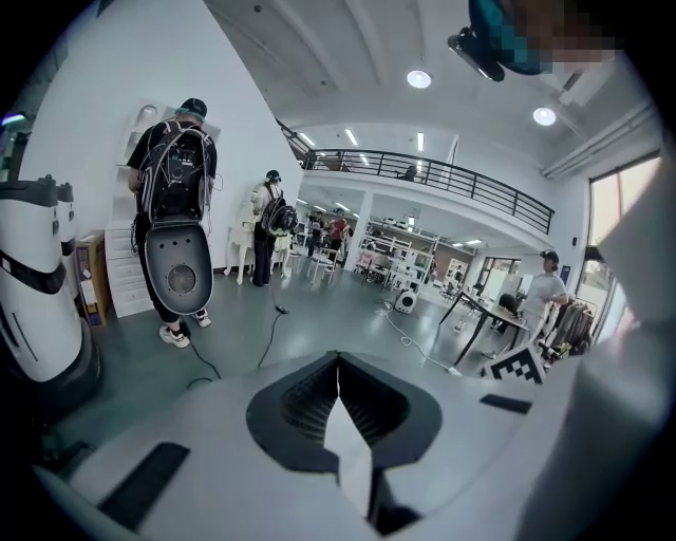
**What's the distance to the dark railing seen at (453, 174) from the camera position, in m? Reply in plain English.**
The dark railing seen at (453, 174) sits 3.61 meters from the camera.

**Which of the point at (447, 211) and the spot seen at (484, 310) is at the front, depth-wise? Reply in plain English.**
For the point at (447, 211) versus the spot seen at (484, 310), closer to the camera is the spot seen at (484, 310).

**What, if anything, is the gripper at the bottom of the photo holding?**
Nothing

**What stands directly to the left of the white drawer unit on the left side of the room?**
A brown cardboard box

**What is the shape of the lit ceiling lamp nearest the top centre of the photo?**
The lit ceiling lamp is round.

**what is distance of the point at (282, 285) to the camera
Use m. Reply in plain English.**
Seen from the camera, the point at (282, 285) lies at a depth of 2.61 meters.

